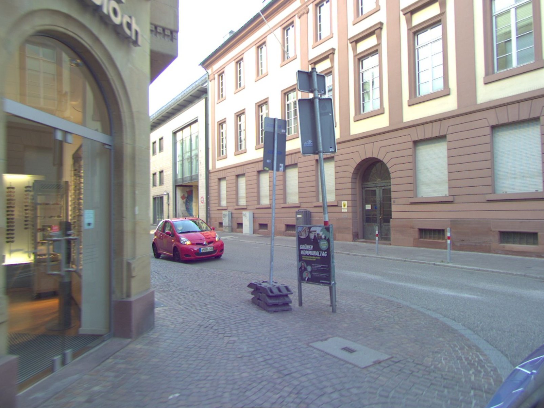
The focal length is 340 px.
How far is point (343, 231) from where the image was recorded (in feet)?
53.6

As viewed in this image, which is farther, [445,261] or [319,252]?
[319,252]

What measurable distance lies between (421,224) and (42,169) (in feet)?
40.8

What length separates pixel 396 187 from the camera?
46.5 feet

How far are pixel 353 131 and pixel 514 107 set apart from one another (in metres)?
6.27

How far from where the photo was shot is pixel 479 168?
11733 mm

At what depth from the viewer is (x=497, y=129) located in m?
11.5

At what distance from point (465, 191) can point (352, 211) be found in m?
5.00

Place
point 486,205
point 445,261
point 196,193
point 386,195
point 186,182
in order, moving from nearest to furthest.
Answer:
point 445,261 → point 486,205 → point 386,195 → point 186,182 → point 196,193

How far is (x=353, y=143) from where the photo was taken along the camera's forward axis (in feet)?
52.3

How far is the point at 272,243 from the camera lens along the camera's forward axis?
5546mm

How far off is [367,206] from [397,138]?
344 cm

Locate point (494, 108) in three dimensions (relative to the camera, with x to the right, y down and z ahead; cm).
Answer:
(725, -301, 1134)

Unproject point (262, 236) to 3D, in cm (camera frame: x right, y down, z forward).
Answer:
(-60, 186, 2019)

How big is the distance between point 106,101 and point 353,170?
44.1 feet

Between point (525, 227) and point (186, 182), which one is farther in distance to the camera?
point (186, 182)

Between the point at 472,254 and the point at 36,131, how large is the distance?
1246 cm

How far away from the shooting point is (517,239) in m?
11.0

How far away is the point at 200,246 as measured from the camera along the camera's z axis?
10757mm

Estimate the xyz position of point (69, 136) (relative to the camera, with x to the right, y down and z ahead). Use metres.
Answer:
(-1.98, -0.64, 3.20)

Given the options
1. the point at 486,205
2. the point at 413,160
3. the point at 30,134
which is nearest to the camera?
the point at 30,134

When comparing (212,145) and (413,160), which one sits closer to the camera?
(413,160)

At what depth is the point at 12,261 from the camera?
6.76 meters
